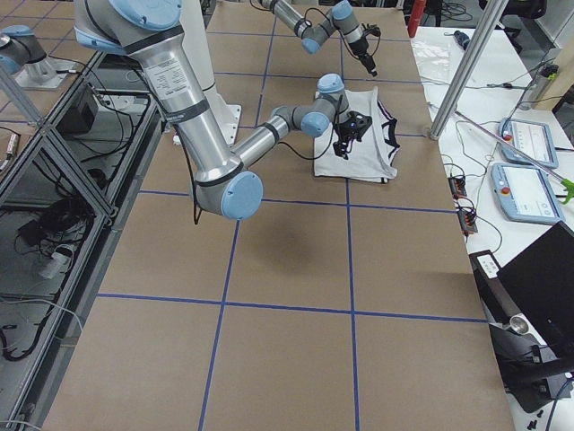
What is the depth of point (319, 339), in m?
0.96
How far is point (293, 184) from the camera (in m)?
1.29
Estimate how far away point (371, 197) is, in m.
1.26
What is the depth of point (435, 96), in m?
1.79
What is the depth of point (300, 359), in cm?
93.1
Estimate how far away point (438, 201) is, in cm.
124.7
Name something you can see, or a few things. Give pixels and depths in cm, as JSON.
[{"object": "aluminium frame post", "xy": [476, 54], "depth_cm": 111.6}, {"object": "red fire extinguisher", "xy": [416, 13], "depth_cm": 202.3}]
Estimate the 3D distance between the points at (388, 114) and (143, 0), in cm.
122.5
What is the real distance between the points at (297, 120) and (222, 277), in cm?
55.0
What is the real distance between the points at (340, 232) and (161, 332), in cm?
65.3
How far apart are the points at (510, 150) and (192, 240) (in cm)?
143.2
